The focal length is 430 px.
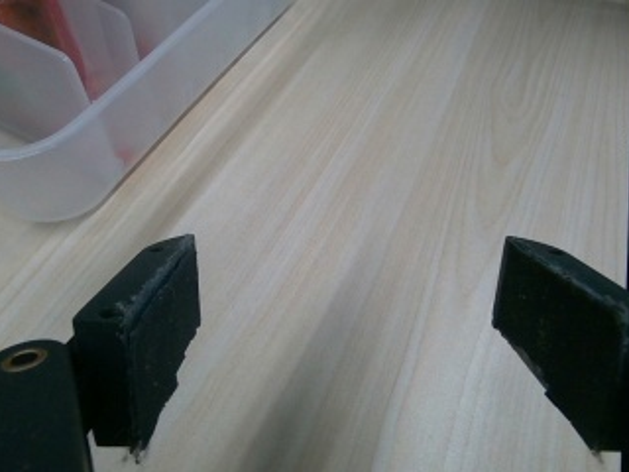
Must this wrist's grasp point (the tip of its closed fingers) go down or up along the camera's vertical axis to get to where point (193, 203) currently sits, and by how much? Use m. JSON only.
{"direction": "up", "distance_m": 0.021}

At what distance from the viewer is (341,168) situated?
0.203m

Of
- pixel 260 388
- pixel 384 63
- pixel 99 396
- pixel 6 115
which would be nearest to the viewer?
pixel 99 396

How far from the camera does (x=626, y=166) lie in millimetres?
234

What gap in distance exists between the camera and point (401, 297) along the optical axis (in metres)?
0.173

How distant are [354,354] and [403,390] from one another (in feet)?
0.070

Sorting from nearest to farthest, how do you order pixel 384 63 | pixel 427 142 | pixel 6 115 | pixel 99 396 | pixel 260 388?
pixel 99 396
pixel 260 388
pixel 6 115
pixel 427 142
pixel 384 63

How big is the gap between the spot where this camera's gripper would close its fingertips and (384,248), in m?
0.073

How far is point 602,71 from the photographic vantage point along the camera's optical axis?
27.7cm

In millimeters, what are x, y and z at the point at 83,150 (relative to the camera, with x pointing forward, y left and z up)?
(139, 76, 28)

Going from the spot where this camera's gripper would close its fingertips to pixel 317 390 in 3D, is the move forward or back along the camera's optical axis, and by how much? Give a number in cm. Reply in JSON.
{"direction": "forward", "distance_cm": 3.7}

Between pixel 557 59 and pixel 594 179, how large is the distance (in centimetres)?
9.9

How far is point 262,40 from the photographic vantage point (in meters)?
0.244

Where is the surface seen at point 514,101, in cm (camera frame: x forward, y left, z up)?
(24.8, -11.6, 7.8)

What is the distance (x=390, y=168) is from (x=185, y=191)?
96 mm

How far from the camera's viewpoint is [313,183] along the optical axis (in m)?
0.196

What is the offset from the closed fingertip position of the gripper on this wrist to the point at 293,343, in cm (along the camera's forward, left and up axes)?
(4.4, 1.6, -3.2)

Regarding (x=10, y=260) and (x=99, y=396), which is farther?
(x=10, y=260)

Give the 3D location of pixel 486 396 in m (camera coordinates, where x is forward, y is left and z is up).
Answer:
(0.158, -0.064, -0.059)

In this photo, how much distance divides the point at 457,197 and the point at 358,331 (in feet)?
0.280

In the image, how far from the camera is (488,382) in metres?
0.161

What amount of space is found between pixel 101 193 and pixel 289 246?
77 mm

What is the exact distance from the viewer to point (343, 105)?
22.6 cm

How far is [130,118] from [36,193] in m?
0.041

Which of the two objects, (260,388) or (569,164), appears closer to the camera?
(260,388)

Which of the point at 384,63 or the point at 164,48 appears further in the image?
the point at 384,63

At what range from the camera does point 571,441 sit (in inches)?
6.05
